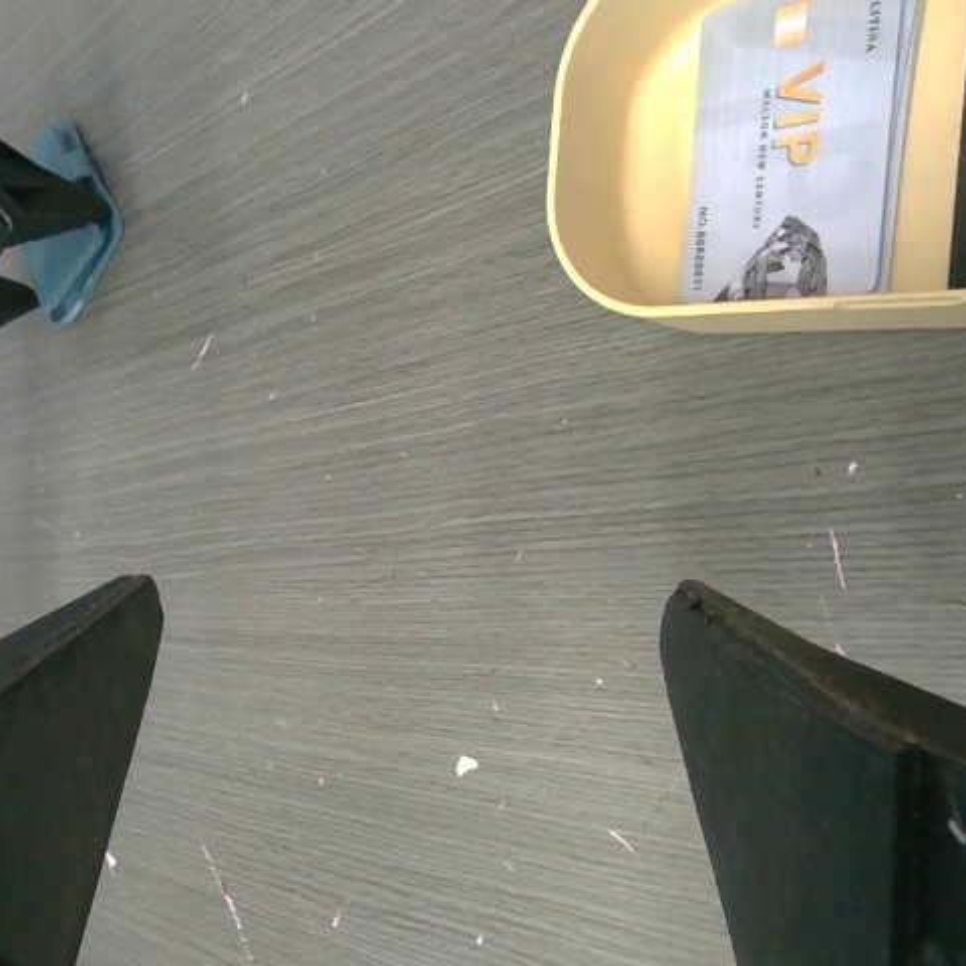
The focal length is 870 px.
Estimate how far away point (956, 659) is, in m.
0.216
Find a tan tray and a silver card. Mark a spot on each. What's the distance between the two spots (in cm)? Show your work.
Tan tray: pixel (628, 61), depth ≈ 25.7 cm
Silver card: pixel (801, 119), depth ≈ 23.5 cm
Difference across the image ≈ 5.0 cm
Depth difference = 25.7 - 23.5 = 2.2 cm
Distance = √(difference across the image² + depth difference²) = √(5.0² + 2.2²) = 5.5 cm
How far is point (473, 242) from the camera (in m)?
0.321
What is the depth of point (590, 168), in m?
0.257
